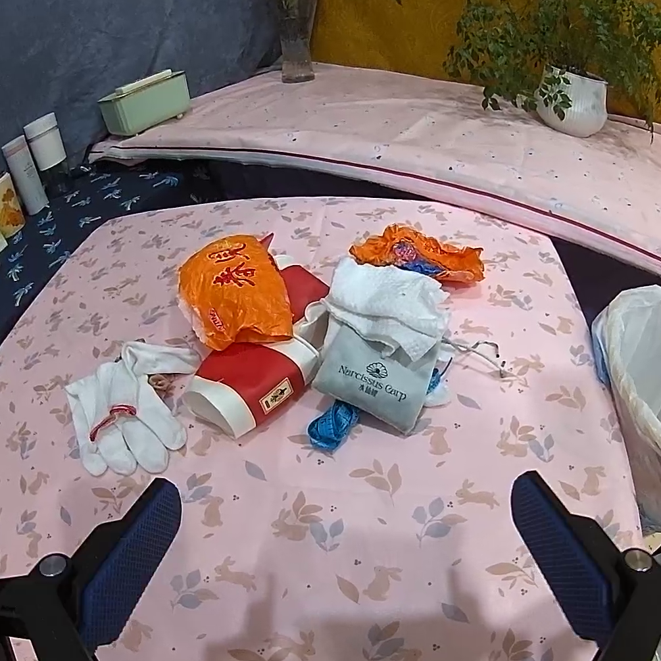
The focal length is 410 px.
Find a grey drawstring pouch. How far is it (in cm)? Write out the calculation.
Location: (375, 382)
Endpoints: (319, 359), (427, 392)
Size in the image = √((427 - 319)² + (392 - 359)²) = 113 px
Actual size ≈ 7.9 cm
Distance = focal length · actual size / size in the image = 410 · 7.9 / 113 = 28.7 cm
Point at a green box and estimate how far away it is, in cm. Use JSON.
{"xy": [145, 102], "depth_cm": 68.1}
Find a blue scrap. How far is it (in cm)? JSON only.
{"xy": [335, 425], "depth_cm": 27.2}
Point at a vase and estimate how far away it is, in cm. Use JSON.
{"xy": [299, 37], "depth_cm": 87.4}
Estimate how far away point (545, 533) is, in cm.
8.6
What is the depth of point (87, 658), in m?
0.04
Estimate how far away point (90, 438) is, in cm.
27.1
